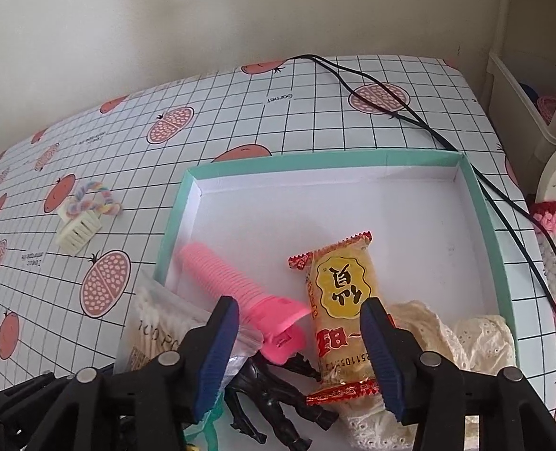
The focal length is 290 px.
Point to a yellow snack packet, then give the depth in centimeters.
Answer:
(341, 314), 14.2 centimeters

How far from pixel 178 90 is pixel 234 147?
198mm

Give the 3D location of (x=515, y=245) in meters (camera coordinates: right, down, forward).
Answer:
(0.183, 0.016, 0.172)

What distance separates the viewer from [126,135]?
1.195 feet

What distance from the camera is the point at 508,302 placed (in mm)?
129

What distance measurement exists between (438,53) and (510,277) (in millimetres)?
378

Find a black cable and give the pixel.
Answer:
[434,134]

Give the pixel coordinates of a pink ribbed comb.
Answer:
(239, 295)

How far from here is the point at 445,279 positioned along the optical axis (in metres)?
0.17

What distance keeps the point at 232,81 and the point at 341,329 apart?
358 mm

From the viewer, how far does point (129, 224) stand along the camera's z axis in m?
0.27

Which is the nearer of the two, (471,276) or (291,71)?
(471,276)

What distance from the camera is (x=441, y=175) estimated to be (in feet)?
0.69

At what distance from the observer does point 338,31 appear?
1.210 ft

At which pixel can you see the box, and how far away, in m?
(488, 224), 0.159 m

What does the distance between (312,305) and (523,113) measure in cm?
35.2

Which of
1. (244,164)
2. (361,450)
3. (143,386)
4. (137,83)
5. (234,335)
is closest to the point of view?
(143,386)

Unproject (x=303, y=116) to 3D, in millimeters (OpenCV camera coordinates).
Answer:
(26, -115, 295)

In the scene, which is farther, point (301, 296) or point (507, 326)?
point (301, 296)

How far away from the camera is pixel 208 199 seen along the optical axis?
0.25m

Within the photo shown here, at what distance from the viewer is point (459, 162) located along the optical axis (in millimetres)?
195
